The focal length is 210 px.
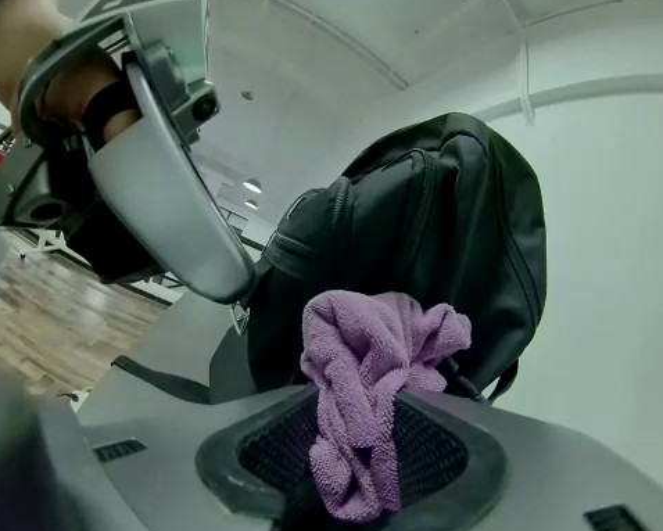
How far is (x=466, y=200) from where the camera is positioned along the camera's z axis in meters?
0.118

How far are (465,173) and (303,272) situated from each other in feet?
0.413

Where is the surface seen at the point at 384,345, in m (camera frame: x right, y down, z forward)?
(0.027, 0.041, 0.098)

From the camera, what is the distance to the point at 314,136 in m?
3.577

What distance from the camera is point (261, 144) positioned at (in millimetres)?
3975

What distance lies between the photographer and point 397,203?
4.44 inches

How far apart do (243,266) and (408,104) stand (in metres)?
2.443

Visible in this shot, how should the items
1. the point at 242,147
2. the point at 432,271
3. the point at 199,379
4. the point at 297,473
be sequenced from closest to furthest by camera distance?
the point at 297,473
the point at 432,271
the point at 199,379
the point at 242,147

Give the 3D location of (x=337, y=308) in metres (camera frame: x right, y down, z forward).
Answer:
(0.003, 0.023, 0.111)

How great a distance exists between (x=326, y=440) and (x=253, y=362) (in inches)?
3.79

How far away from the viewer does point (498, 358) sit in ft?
0.378

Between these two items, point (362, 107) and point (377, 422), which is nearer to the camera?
point (377, 422)

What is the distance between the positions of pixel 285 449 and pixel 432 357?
0.089m

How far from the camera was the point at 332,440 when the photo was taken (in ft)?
0.266

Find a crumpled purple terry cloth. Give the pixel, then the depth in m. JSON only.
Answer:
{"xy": [376, 344], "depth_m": 0.100}

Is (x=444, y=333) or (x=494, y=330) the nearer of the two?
(x=444, y=333)

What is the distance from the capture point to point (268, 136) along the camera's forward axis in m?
3.754

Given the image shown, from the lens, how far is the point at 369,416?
3.07 inches
